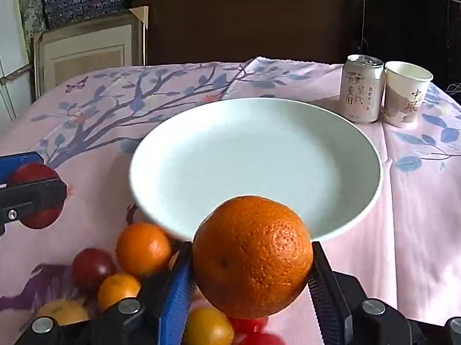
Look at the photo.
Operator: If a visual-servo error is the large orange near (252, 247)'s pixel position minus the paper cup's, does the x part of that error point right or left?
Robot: left
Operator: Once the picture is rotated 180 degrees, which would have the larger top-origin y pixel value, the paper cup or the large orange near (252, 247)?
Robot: the paper cup
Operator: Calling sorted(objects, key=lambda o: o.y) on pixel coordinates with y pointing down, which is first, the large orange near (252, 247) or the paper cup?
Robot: the paper cup
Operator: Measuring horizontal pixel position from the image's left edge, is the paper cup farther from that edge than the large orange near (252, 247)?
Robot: yes
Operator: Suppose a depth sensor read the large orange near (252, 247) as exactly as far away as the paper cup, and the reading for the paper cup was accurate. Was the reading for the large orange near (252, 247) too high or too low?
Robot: too high
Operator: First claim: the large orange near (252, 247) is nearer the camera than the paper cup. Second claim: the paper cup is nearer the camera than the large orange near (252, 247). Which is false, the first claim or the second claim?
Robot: the second claim
